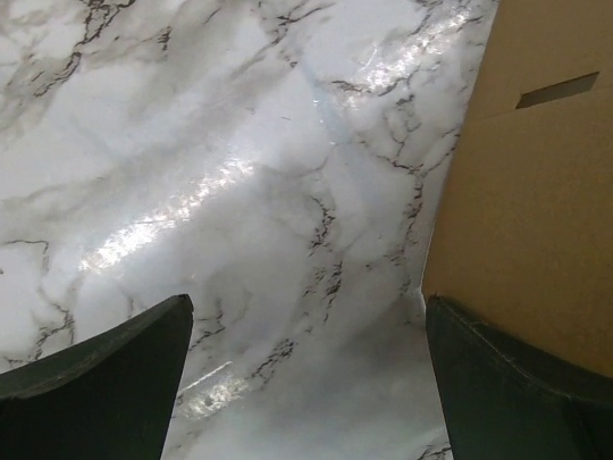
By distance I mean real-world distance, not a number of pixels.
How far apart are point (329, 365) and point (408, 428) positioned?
0.138 ft

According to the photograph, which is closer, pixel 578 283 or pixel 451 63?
pixel 578 283

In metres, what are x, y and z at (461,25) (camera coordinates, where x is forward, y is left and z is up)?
(0.157, -0.055, 0.072)

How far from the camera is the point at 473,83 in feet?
0.520

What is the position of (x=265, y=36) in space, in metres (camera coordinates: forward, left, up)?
(0.156, 0.014, 0.066)

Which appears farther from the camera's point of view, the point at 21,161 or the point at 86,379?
the point at 21,161

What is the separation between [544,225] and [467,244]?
3.3 centimetres

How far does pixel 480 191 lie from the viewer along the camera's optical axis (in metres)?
0.139

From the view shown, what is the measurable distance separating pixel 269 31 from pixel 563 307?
126 mm

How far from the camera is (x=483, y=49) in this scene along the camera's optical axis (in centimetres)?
15.7

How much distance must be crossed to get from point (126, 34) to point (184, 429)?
14.6 cm

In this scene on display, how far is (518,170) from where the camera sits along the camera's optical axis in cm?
12.3

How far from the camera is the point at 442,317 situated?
0.131 m

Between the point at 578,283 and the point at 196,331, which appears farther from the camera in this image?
the point at 196,331

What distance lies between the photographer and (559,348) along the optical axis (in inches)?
3.79

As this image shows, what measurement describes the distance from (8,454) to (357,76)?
0.141m

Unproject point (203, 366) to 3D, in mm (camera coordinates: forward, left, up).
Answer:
(169, 39, -52)

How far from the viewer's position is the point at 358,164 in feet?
0.529

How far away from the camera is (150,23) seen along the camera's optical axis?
156 millimetres

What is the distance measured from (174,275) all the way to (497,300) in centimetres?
11.1

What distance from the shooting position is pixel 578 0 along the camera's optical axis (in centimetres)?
11.5
